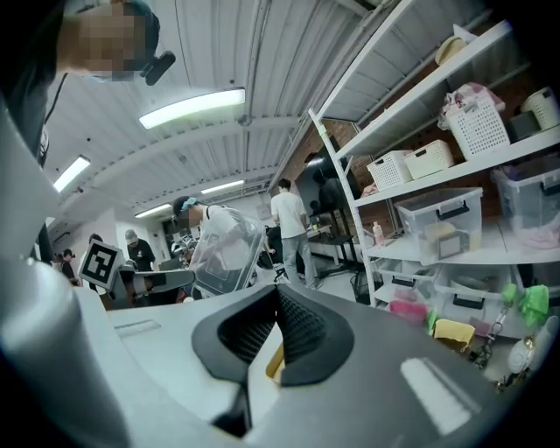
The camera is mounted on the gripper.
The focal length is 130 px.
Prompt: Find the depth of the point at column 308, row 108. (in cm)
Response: I'd say 159.3 cm.

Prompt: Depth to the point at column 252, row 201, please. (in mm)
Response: 4369 mm from the camera.

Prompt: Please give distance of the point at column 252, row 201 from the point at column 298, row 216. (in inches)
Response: Approximately 117.8 in.

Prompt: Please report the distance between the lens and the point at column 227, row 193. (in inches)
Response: Close to 161.7 in.

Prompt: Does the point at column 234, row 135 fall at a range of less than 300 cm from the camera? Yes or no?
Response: Yes.

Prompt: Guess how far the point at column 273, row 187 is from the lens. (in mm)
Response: 4302 mm.

